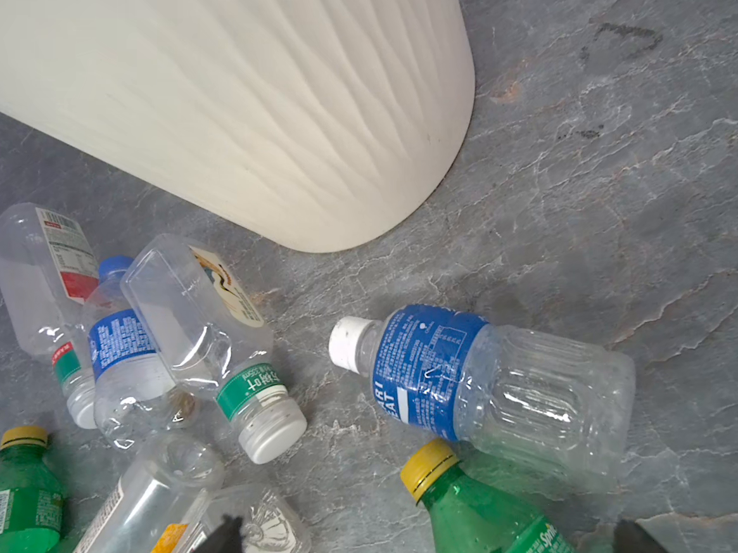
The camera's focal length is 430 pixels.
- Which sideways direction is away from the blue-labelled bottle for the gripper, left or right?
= left
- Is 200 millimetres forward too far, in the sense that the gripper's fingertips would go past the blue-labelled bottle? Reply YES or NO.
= YES
